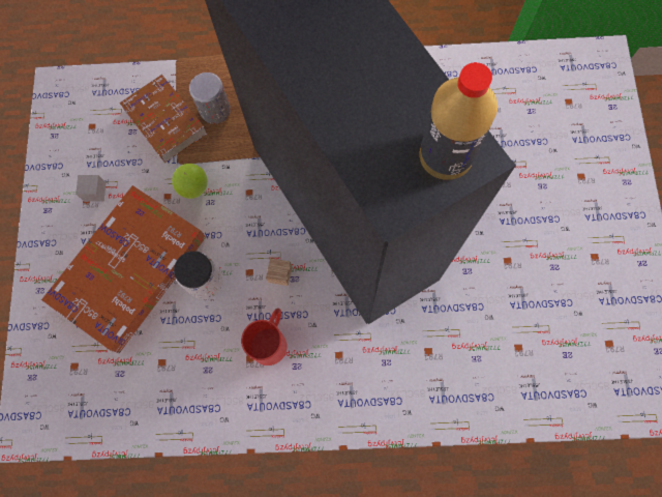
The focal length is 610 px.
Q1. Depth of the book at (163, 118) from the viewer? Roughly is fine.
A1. 5 feet.

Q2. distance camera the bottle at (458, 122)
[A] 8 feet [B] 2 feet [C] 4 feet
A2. B

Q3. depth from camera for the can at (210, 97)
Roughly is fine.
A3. 4 feet.

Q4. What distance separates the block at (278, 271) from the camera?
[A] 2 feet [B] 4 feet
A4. B

